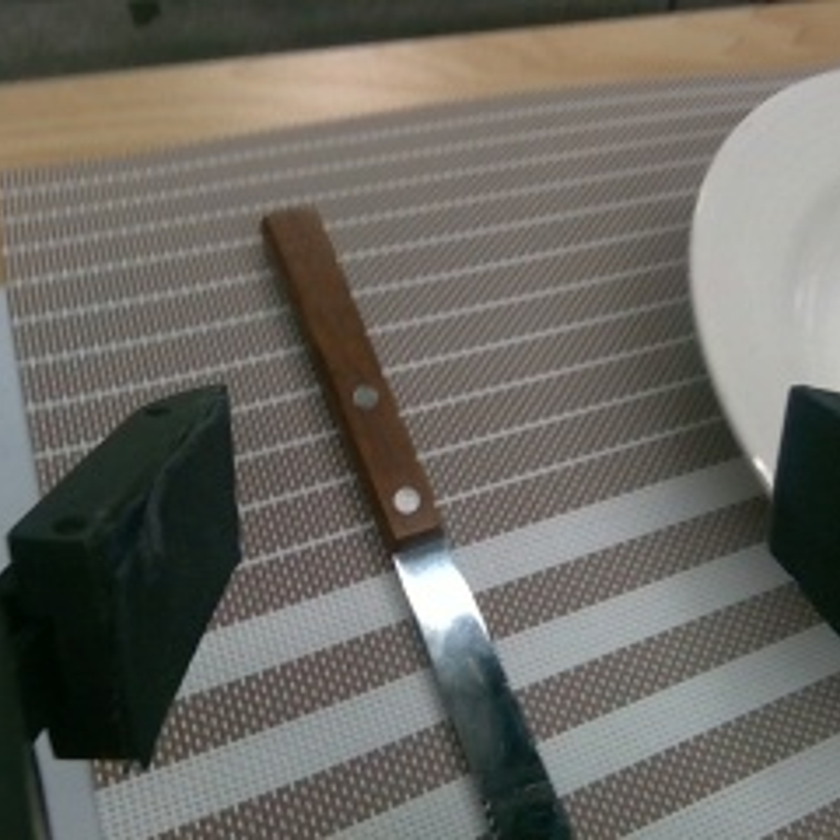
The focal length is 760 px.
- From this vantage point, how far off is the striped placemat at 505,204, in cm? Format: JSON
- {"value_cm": 24}
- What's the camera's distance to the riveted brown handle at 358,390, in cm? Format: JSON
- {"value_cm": 18}
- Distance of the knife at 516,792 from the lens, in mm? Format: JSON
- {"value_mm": 153}
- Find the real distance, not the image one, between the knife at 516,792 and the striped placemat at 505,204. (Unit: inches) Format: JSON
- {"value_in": 6}
